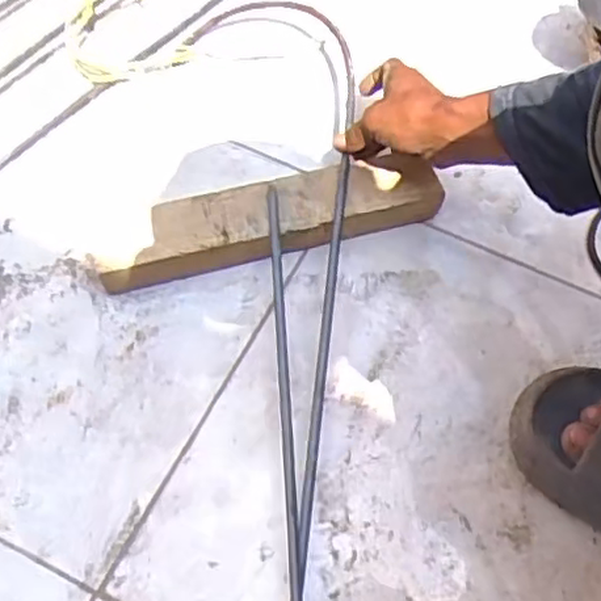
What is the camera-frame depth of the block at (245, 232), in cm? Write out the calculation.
Opposite edges: (101, 272), (443, 192)
Physical size across the view ~ 30.9 cm
Size in the image = sqrt((443 - 101)**2 + (272 - 192)**2) = 351 px
Focal length ~ 740 px
Depth = focal length * physical size / size in the image = 740 * 30.9 / 351 = 65.1 cm
